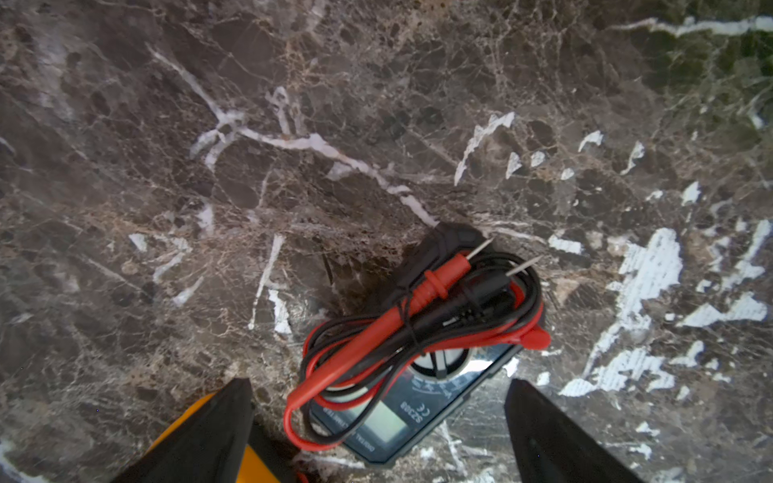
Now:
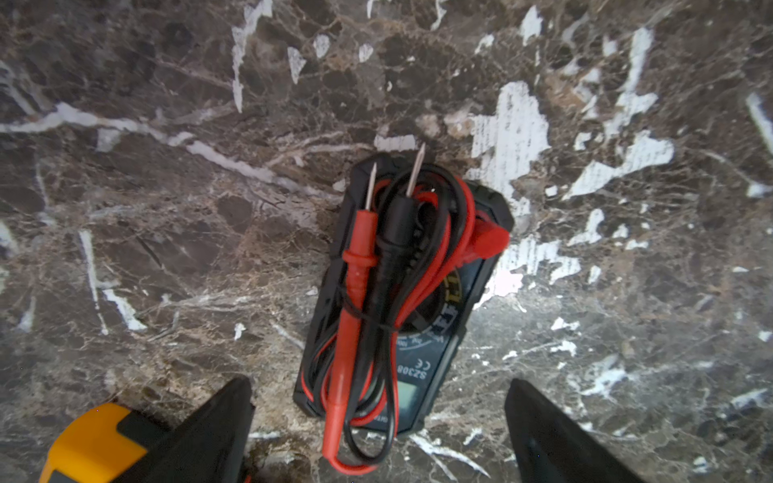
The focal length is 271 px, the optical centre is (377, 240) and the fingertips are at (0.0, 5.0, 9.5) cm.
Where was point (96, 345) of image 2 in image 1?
[236, 335]
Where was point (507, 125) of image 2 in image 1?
[652, 257]
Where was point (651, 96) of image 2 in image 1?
[760, 269]
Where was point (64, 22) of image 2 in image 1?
[349, 79]
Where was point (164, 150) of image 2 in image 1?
[381, 194]
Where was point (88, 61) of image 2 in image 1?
[354, 111]
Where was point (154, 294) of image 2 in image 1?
[313, 306]
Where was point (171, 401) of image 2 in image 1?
[278, 408]
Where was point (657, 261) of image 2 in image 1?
[734, 396]
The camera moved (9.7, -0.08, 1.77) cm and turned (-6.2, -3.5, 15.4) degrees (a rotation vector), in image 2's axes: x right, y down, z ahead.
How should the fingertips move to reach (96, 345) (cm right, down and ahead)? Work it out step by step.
In image 1: (236, 335)
Lens distortion: small
Corrected for the turn = (236, 335) rotated by (6.2, 3.5, -15.4) degrees = (285, 331)
Disparity in x = 285 − 96 = 189 px
Pixels from centre = 285 − 377 = -92 px
Depth = (focal length × move right − pixels from centre × move ahead) ÷ disparity = (271 × 9.7 − (-92) × 1.77) ÷ 189 = (2628.7 − (-162.84)) ÷ 189 = 2791.54 ÷ 189 = 14.8 cm
Right of the camera ≈ -15.4 cm
Down from the camera ≈ 5.4 cm
From the fingertips = (right, down, depth) − fingertips = (-15.4, 5.4, 14.8) − (0.0, 5.0, 9.5) = (-15.4, 0.4, 5.3) cm
If I closed now, would that point be between the fingertips? no
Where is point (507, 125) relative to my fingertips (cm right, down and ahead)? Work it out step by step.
In image 1: (652, 257)
Lens distortion: small
Corrected for the turn = (652, 257) rotated by (6.2, 3.5, -15.4) degrees = (682, 146)
Disparity in x = 682 − 507 = 175 px
Pixels from centre = 682 − 377 = 305 px
Depth = (focal length × move right − pixels from centre × move ahead) ÷ disparity = (271 × 9.7 − 305 × 1.77) ÷ 175 = (2628.7 − 539.85) ÷ 175 = 2088.85 ÷ 175 = 11.9 cm
Right of the camera ≈ 5.7 cm
Down from the camera ≈ -4.8 cm
From the fingertips = (right, down, depth) − fingertips = (5.7, -4.8, 11.9) − (0.0, 5.0, 9.5) = (5.7, -9.8, 2.4) cm
If I closed now, would that point be between the fingertips? no
